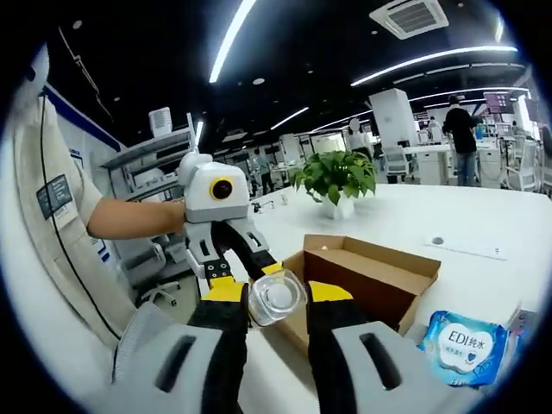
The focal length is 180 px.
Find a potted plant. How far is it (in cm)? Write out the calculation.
Position in the image: (334, 177)
Edge pixels: (312, 155), (357, 196)
Apparent span = √((357 - 312)² + (196 - 155)²) = 61 px
Real span ≈ 24.8 cm
Distance from the camera = focal length × real span / apparent span = 180 × 24.8 / 61 = 73.2 cm
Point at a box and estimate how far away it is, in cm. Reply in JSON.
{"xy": [385, 279], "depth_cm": 25.1}
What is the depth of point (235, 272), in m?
0.570
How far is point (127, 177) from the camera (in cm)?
262.2
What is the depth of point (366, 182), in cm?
65.7
